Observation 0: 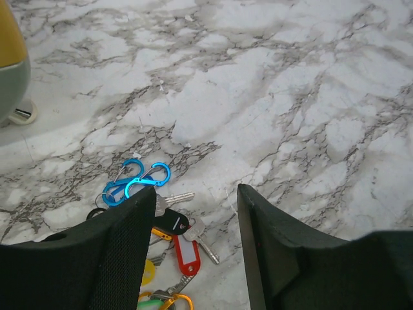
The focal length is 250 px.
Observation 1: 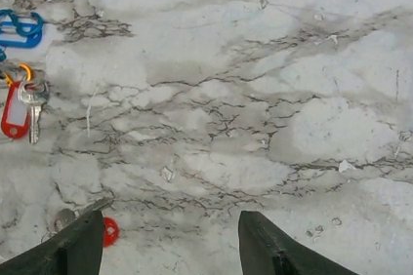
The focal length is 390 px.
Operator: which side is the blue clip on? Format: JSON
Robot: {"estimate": "left"}
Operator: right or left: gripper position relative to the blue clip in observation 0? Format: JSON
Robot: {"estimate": "right"}
